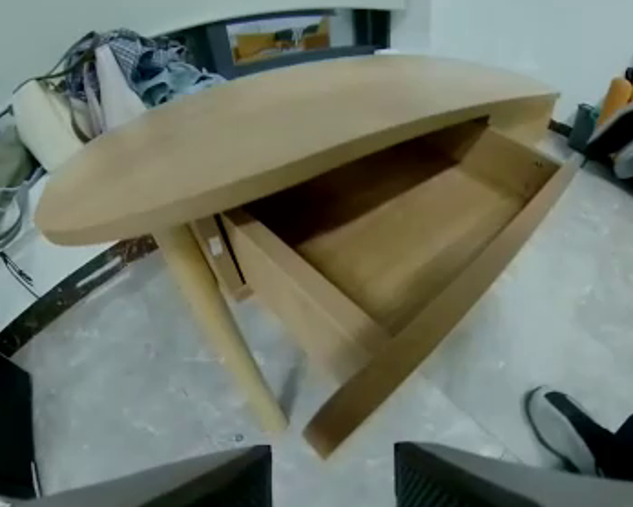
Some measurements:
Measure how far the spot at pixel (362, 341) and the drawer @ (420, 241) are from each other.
16.6 centimeters

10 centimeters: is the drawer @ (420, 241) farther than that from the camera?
yes

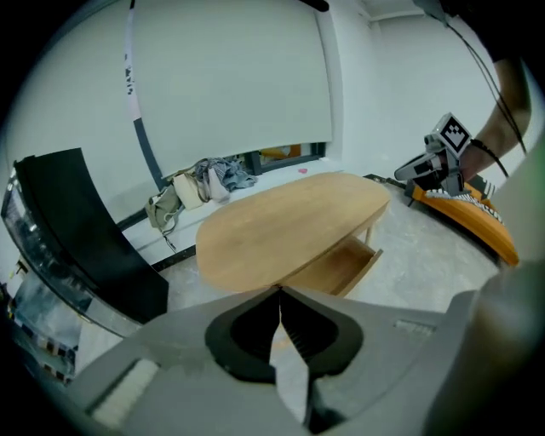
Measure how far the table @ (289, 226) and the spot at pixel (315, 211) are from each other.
12.8 centimeters

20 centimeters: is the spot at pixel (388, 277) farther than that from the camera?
yes

